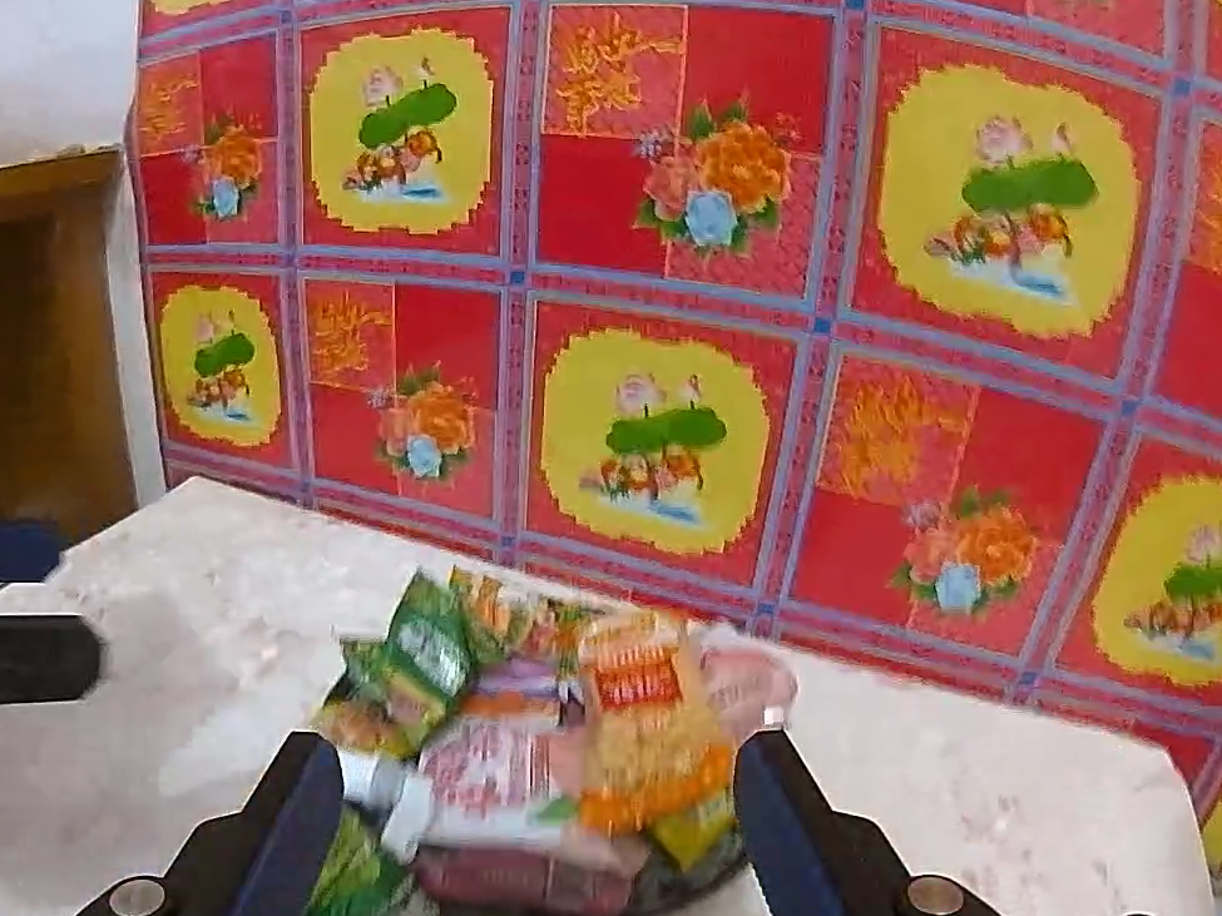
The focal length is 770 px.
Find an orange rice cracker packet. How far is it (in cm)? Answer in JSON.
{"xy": [662, 752], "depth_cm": 22.0}
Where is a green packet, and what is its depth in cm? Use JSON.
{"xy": [369, 910], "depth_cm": 18.9}
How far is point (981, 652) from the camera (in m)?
0.343
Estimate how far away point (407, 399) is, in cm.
42.4
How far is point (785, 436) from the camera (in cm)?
34.4
